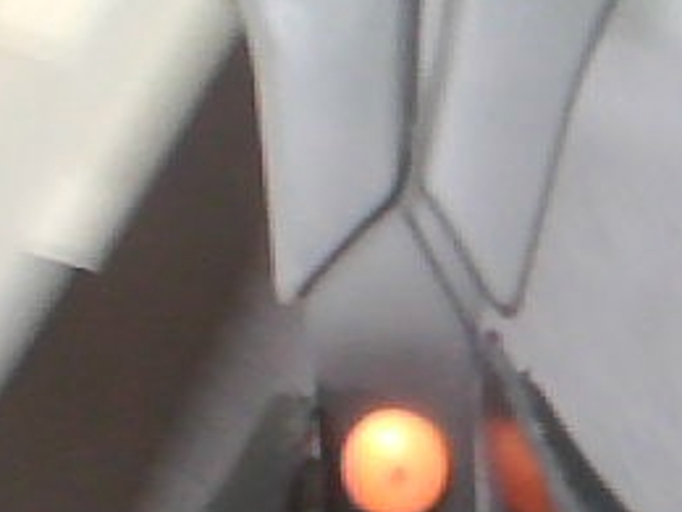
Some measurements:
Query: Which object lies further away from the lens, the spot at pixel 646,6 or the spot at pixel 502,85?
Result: The spot at pixel 646,6.
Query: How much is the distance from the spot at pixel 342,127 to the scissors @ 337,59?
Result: About 6 mm.
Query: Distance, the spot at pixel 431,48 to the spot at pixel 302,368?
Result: About 423 mm.
